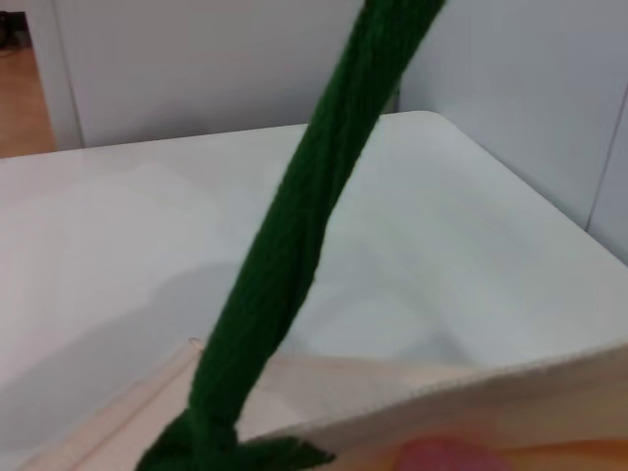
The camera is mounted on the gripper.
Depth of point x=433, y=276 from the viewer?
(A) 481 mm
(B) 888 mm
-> (A)
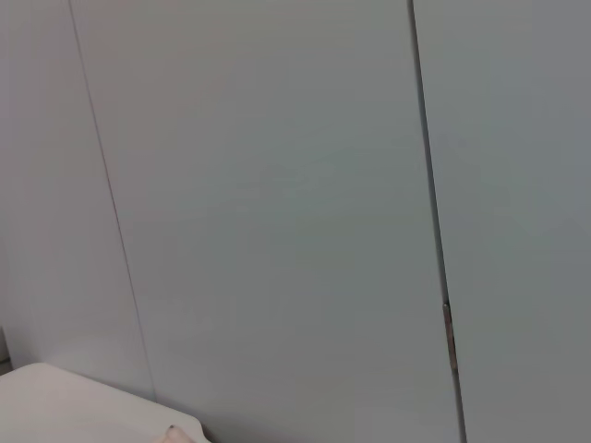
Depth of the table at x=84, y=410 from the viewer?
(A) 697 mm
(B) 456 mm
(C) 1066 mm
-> (A)
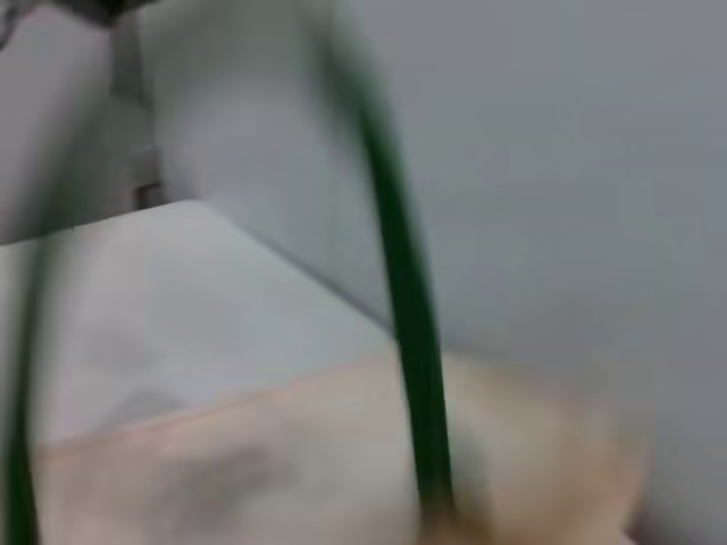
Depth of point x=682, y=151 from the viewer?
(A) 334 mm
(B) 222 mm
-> (A)
